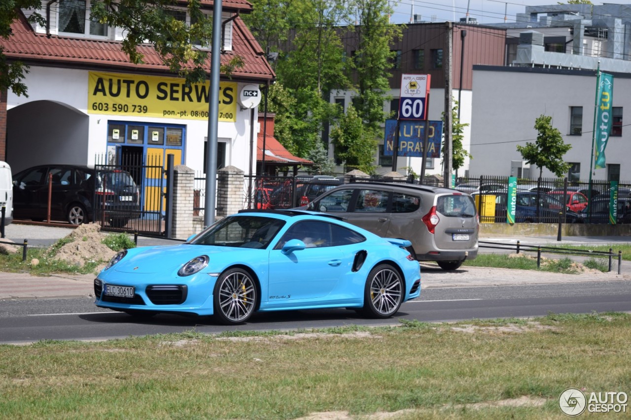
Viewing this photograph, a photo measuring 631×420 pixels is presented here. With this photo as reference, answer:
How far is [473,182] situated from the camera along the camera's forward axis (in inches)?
1613

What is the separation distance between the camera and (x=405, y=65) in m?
72.9

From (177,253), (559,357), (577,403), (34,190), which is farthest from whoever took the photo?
(34,190)

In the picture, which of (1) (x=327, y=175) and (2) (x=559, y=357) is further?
(1) (x=327, y=175)

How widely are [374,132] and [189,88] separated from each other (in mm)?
35080

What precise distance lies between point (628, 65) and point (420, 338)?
239ft

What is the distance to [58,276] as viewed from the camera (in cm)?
1558

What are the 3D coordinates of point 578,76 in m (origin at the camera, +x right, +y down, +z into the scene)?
(17.95, -9.14, 61.72)

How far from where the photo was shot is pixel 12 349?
8.19m

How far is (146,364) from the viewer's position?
7.59m

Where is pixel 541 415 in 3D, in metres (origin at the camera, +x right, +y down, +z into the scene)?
(1.49, 1.36, 5.96)

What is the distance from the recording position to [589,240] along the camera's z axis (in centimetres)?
3525

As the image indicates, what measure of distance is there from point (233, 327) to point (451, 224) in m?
8.88

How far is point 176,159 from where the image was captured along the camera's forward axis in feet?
104

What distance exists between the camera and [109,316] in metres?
11.3

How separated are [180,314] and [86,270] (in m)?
5.84

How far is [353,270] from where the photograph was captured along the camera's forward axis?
11617 mm

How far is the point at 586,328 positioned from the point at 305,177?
75.9ft

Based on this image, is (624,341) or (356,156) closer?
(624,341)

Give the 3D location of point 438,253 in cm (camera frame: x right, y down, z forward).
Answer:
(250, 89, 1834)

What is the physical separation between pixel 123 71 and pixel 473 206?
15176 millimetres

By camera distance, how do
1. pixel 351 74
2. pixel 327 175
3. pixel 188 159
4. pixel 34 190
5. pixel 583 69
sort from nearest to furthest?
pixel 34 190, pixel 188 159, pixel 327 175, pixel 583 69, pixel 351 74

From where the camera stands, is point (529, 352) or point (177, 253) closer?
point (529, 352)
